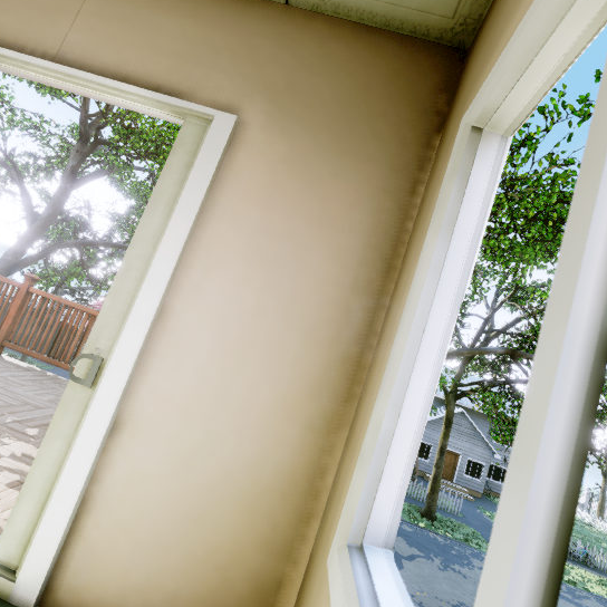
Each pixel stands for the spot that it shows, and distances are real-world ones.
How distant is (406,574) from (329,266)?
1383 centimetres

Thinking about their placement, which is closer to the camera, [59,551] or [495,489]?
[59,551]

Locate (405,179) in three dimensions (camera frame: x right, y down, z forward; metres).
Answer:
(0.45, -0.55, 1.59)

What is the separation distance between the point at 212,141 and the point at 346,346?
3.57ft

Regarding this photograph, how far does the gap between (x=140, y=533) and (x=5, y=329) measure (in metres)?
4.54

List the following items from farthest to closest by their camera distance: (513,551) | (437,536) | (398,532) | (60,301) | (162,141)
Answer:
(437,536) → (398,532) → (162,141) → (60,301) → (513,551)

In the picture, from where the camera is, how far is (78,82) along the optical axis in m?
1.70

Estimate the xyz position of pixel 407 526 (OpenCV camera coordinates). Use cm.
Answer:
(468, 1004, 1619)

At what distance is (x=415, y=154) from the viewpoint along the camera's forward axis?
1.61 meters

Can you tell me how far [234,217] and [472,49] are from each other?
1254 mm

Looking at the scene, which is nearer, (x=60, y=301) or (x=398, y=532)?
(x=60, y=301)

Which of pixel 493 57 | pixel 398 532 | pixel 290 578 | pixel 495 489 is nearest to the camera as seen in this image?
pixel 493 57

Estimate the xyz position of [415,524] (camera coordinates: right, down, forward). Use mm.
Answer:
(5159, 10234, 16593)

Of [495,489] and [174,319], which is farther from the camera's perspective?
[495,489]

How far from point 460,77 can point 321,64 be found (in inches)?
25.1

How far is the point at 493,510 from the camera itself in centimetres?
2456

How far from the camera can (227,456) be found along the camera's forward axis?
1.39 metres

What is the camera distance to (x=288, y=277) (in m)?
1.52

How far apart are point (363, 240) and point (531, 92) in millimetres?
762

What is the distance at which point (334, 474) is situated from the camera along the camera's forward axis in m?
1.38

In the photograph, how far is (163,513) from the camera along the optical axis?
136 cm

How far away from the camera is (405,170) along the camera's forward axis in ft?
5.23

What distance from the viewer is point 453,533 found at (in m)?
17.0
